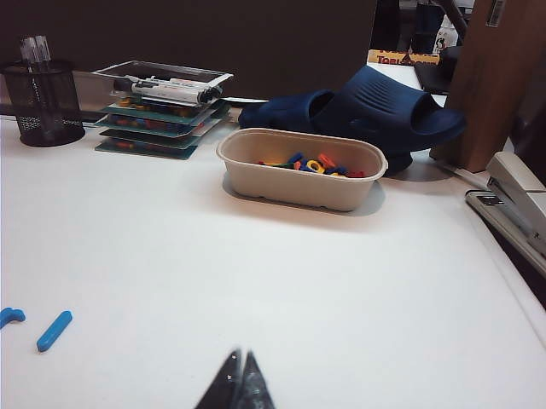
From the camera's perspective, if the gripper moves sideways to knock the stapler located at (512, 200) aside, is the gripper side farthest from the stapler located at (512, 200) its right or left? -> Left
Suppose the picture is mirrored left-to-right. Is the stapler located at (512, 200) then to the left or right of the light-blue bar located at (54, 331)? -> Left
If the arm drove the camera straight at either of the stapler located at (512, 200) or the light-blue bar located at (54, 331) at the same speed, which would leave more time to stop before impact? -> The stapler
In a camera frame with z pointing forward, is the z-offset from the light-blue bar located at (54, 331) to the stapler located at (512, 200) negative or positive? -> Positive
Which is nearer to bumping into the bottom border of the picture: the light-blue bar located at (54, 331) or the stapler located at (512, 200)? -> The light-blue bar
